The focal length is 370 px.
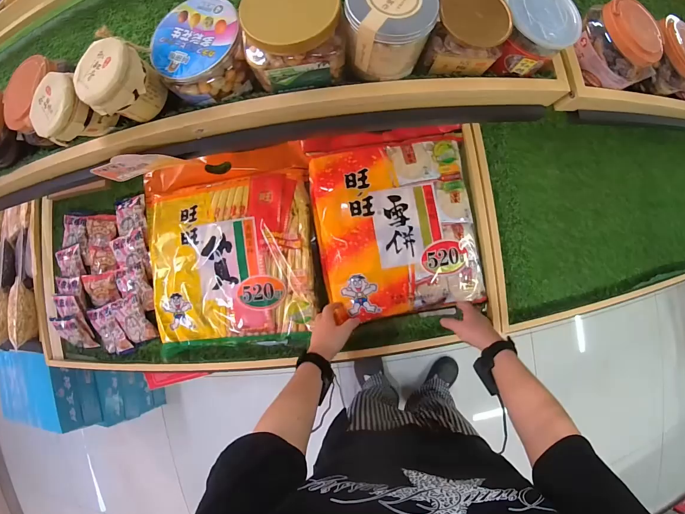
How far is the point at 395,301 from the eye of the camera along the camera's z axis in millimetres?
701

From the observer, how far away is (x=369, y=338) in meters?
0.758

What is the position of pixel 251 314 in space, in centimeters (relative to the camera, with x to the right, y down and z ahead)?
(-18.5, 11.7, 71.9)

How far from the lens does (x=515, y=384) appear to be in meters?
0.423

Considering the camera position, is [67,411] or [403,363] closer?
[67,411]

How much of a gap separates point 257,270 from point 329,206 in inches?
7.68

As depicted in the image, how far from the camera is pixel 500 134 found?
0.758 meters

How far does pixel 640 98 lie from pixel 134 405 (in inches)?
64.27

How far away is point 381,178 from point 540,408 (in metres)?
0.507

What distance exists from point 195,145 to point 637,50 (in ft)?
1.833

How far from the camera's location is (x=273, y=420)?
39.6 cm

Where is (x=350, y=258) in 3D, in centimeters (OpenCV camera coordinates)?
(1.6, 0.4, 70.7)

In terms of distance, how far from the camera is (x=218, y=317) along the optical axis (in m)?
0.725

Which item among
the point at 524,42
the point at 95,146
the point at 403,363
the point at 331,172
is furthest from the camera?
the point at 403,363

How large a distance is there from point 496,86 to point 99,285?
87.5 centimetres

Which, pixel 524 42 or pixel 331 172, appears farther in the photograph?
pixel 331 172

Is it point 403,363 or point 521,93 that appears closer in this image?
point 521,93

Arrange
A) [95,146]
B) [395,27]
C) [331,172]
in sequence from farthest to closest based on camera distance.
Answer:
1. [331,172]
2. [95,146]
3. [395,27]

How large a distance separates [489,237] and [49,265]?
3.711ft

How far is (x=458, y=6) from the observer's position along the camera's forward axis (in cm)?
26.0

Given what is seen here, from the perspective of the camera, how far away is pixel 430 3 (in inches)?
10.01

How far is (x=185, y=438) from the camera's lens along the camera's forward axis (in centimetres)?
128.7

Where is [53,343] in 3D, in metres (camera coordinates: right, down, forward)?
(-0.806, 0.252, 0.749)
